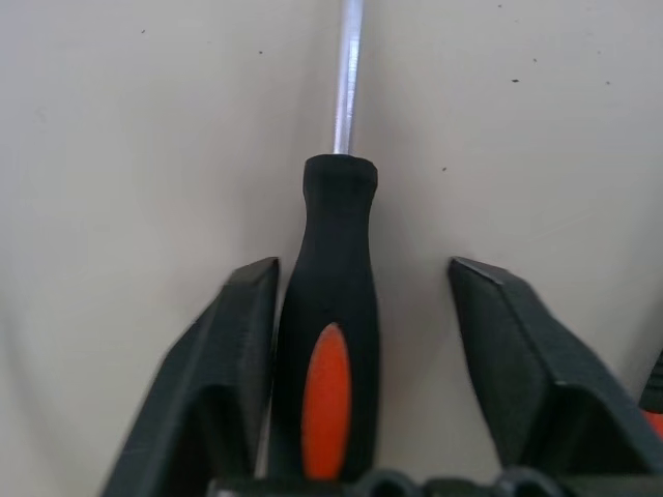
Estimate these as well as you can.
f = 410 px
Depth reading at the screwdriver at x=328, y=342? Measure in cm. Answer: roughly 8.0 centimeters
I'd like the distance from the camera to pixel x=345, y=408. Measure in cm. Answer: roughly 7.7 centimeters
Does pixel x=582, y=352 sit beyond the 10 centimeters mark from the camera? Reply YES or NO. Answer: NO
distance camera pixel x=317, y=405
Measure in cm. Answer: roughly 7.7 centimeters
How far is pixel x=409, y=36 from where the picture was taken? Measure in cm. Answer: roughly 10.5 centimeters
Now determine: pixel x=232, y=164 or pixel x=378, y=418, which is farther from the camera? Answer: pixel x=232, y=164
